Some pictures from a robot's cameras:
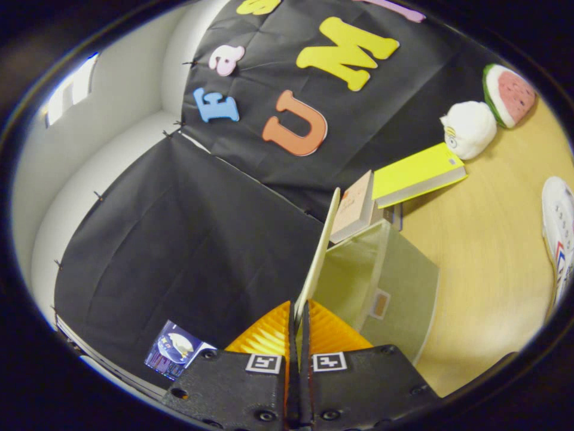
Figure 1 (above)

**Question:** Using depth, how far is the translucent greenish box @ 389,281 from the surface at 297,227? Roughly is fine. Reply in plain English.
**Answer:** The distance is about 85 cm.

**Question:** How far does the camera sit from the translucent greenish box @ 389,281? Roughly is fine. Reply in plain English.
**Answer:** It's 20 cm away.

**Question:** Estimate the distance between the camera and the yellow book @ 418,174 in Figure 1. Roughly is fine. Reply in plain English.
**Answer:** I'd say 41 cm.

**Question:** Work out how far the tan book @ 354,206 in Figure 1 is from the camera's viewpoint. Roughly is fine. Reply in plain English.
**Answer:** It's roughly 56 cm from the lens.

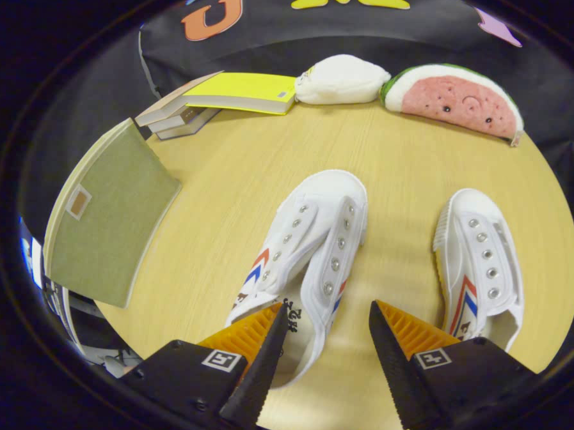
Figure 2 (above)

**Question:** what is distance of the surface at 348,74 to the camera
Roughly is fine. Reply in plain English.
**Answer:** Its depth is about 29 cm.

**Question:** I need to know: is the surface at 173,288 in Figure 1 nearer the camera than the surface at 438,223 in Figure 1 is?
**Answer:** No.

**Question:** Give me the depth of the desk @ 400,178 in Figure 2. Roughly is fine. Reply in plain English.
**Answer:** Estimated at 23 cm.

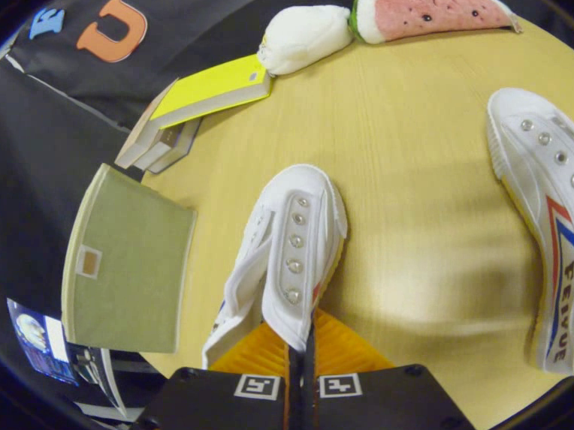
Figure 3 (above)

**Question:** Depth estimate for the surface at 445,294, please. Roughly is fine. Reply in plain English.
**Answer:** The depth is 13 cm.

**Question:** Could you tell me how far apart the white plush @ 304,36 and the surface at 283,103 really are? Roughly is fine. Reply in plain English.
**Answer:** I'd say 14 cm.

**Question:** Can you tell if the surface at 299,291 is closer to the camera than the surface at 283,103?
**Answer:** Yes.

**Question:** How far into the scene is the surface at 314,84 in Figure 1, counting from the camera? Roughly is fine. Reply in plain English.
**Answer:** It's roughly 60 cm from the lens.

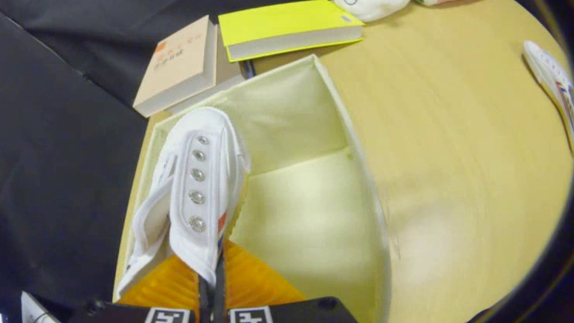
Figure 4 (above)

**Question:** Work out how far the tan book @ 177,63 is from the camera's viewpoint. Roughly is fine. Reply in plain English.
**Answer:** I'd say 38 cm.

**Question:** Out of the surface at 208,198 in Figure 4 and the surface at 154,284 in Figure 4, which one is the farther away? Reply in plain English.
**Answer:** I think the surface at 208,198 in Figure 4.

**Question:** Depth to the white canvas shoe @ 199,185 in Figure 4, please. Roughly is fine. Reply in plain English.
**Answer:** Close to 13 cm.

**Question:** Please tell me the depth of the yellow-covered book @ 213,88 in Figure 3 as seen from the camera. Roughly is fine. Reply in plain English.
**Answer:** It's 39 cm away.

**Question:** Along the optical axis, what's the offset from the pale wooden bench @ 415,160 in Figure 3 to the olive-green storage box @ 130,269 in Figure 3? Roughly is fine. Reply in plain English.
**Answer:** That's about 7 cm.

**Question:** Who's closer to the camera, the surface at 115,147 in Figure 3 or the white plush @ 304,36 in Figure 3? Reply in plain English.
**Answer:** The closer one is the white plush @ 304,36 in Figure 3.

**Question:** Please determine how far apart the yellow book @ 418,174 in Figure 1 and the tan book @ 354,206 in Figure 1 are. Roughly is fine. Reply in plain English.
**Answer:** They're about 23 cm apart.

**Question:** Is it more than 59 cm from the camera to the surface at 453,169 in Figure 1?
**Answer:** No.

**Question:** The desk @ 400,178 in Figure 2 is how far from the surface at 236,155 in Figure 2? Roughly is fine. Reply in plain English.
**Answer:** About 28 cm.

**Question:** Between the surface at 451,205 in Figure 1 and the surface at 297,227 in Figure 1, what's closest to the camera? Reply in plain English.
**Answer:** Looks like the surface at 451,205 in Figure 1.

